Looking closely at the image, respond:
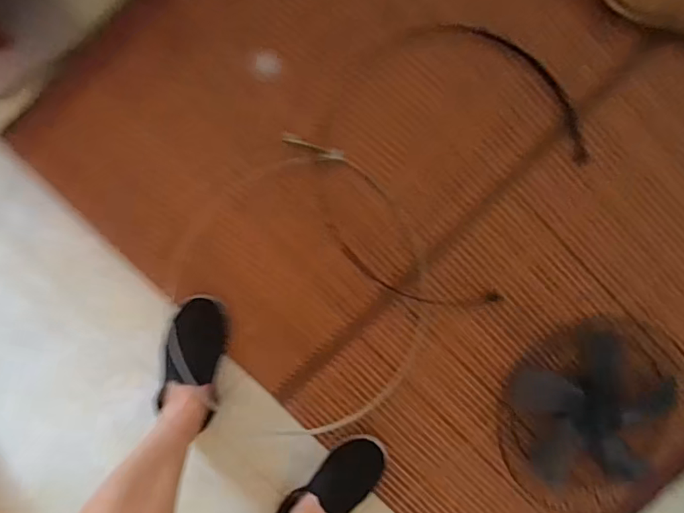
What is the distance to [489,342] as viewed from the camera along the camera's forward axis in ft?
2.758

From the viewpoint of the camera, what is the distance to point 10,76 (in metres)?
0.732

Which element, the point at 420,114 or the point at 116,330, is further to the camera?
the point at 116,330

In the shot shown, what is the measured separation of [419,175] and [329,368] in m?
0.347

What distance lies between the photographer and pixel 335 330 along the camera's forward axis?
0.823m

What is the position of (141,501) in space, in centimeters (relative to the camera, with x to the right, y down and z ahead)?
(-22.7, 27.8, 57.2)

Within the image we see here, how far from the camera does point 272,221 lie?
79.3 cm

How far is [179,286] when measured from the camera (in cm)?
79.8

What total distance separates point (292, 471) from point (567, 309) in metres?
0.539

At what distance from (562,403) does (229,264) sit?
23.89 inches

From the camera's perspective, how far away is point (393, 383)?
0.831 meters

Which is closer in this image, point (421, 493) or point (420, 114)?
point (420, 114)

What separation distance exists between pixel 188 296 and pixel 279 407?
0.791 ft

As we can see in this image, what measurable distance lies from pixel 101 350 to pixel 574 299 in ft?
2.608

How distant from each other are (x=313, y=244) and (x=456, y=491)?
48.5cm

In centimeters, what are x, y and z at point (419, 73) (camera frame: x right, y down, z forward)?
(11.8, -28.1, 77.3)

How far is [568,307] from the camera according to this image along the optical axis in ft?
2.758

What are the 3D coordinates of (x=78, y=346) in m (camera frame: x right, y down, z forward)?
(-0.436, 0.150, 0.834)

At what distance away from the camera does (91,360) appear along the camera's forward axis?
2.735 feet

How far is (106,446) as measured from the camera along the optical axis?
2.851 feet
